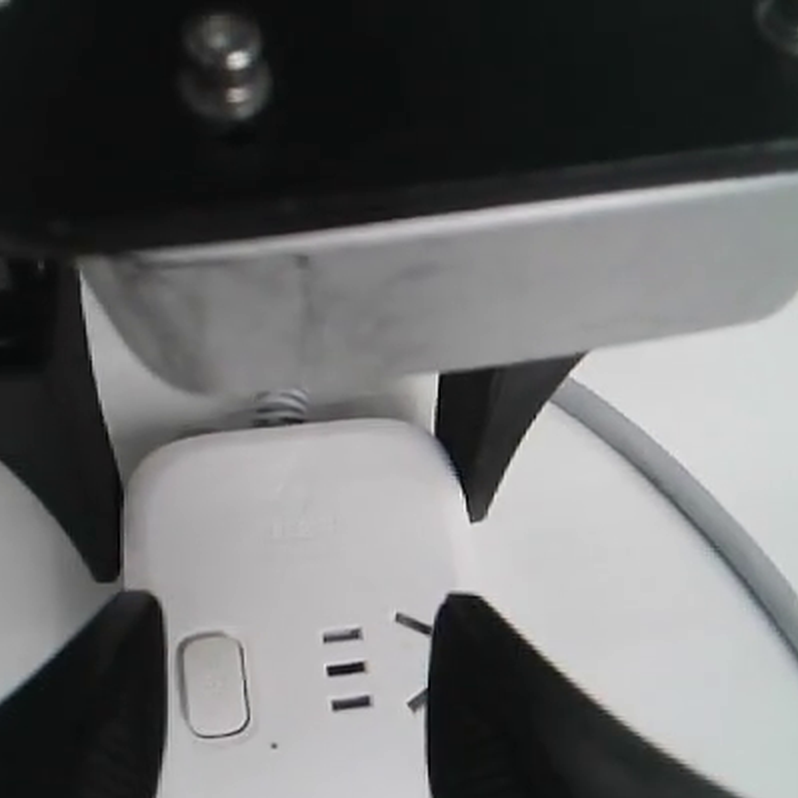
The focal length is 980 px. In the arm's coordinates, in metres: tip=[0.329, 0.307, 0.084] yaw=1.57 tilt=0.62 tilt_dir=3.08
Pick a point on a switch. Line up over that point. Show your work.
Switch: at (215, 685)
Where the gripper would land: (269, 711)
Error right in the picture ≈ -0.010 m
Error up in the picture ≈ 0.005 m
Picture right, in the arm's axes = (cos(yaw), sin(yaw)) = (cos(1.57), sin(1.57)) = (0.001, 1.000)
Picture up, in the arm's axes = (-sin(yaw), cos(yaw)) = (-1.000, 0.001)
Move = error right * picture right + error up * picture up = -0.010 * (0.001, 1.000) + 0.005 * (-1.000, 0.001) = (-0.005, -0.010) m
Target = tip + move = (0.329, 0.307) + (-0.005, -0.010) = (0.324, 0.297) m
Distance to move = sqrt((-0.005)^2 + (-0.010)^2) = 0.011 m
Already lined up (within 0.02 m)? 0.011 < 0.02, so yes
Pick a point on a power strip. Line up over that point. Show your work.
Power strip: at (299, 551)
Where the gripper would land: (269, 711)
Error right in the picture ≈ 0.005 m
Error up in the picture ≈ 0.031 m
Picture right, in the arm's axes = (cos(yaw), sin(yaw)) = (cos(1.57), sin(1.57)) = (0.001, 1.000)
Picture up, in the arm's axes = (-sin(yaw), cos(yaw)) = (-1.000, 0.001)
Move = error right * picture right + error up * picture up = 0.005 * (0.001, 1.000) + 0.031 * (-1.000, 0.001) = (-0.031, 0.005) m
Target = tip + move = (0.329, 0.307) + (-0.031, 0.005) = (0.298, 0.312) m
Distance to move = sqrt((-0.031)^2 + 0.005^2) = 0.031 m
Already lined up (within 0.02 m)? 0.031 >= 0.02, so no
